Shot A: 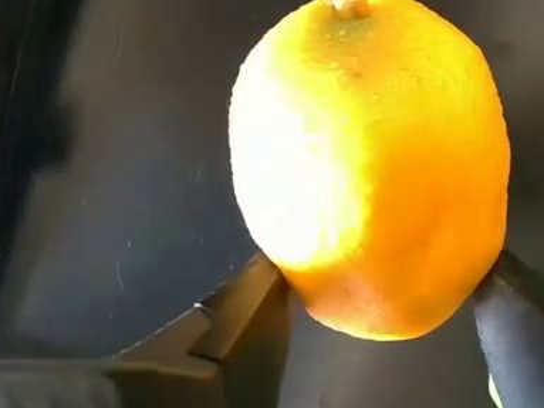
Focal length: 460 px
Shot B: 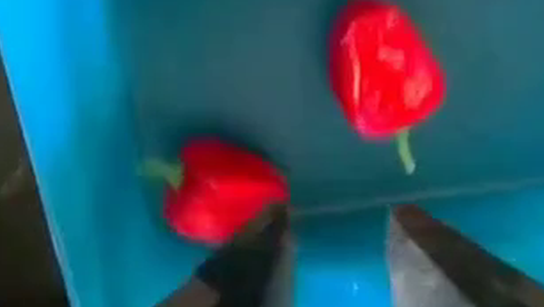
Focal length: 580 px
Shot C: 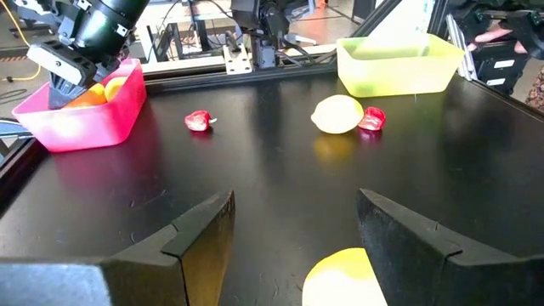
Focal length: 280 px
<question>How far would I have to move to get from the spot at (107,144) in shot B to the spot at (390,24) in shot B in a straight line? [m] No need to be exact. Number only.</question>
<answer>0.08</answer>
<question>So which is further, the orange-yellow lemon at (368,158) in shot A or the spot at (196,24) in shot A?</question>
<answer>spot at (196,24) in shot A</answer>
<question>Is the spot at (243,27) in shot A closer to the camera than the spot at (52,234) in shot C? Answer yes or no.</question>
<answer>Yes.</answer>
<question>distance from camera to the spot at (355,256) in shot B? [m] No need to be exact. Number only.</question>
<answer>0.18</answer>
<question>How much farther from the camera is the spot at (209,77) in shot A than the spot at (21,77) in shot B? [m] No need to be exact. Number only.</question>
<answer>0.03</answer>
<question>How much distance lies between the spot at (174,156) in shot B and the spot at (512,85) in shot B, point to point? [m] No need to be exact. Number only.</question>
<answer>0.11</answer>
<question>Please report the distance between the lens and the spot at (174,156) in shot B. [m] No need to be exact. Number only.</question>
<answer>0.18</answer>
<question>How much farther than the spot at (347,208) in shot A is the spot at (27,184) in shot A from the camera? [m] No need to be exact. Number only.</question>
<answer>0.09</answer>
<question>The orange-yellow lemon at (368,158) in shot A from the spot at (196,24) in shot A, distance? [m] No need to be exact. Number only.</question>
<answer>0.08</answer>
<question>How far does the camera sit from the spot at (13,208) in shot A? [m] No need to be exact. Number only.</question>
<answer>0.17</answer>
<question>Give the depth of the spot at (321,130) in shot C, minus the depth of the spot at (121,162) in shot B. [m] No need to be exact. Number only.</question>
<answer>0.24</answer>
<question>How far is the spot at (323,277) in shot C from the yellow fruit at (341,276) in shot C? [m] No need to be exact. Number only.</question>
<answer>0.01</answer>
